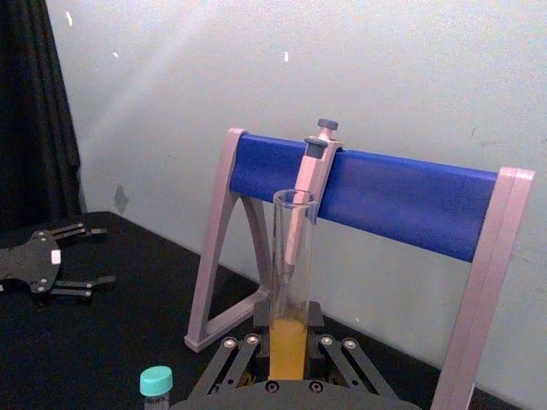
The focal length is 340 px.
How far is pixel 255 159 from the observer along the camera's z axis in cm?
37.2

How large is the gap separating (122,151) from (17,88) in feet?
1.101

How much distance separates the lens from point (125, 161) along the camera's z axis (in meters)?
0.773

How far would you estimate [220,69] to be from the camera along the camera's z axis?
20.85 inches

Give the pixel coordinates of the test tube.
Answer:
(291,256)

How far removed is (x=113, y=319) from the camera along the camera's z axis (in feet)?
1.542

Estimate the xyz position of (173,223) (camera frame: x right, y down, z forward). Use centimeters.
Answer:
(-20.8, 3.8, 71.3)

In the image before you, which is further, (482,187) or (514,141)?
(514,141)

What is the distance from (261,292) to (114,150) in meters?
0.516

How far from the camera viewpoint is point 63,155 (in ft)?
2.928

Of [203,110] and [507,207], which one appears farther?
[203,110]

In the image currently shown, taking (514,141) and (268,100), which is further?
(268,100)

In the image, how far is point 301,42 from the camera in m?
0.432

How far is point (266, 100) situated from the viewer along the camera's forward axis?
0.489 metres

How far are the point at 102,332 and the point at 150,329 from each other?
2.44 inches

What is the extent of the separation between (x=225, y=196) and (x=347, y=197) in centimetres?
15.0

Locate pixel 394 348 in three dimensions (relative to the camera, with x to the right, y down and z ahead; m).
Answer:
(0.164, 0.191, 0.446)

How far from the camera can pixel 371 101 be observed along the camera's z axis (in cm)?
39.5
